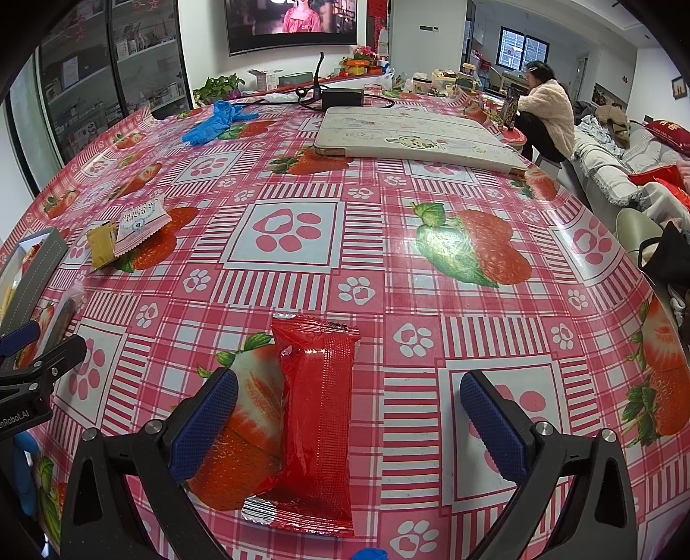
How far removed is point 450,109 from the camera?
39.8 cm

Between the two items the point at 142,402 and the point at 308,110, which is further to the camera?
the point at 308,110

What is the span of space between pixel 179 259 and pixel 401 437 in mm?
174

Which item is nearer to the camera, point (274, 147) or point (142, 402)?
point (142, 402)

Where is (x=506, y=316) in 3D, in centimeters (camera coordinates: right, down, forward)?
(8.9, 1.3, 13.2)

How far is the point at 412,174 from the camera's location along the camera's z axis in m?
0.223

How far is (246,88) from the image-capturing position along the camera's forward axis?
1602mm

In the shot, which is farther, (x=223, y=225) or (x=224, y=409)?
(x=223, y=225)

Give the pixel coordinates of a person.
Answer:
[545,112]

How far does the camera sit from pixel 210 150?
279 millimetres

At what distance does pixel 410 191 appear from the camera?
204mm

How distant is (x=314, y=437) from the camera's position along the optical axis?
0.083 m

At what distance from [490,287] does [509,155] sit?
0.230 meters

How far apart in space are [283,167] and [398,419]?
23.1cm

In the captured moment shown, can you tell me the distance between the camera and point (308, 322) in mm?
122

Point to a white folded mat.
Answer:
(413, 138)

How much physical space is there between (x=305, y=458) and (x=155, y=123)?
2.660ft

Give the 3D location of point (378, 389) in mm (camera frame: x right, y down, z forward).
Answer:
(13, 42, 112)

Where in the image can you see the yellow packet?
(101,247)

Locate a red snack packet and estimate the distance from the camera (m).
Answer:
(314, 426), 0.086 m

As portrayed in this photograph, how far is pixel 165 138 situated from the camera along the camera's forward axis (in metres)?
0.363
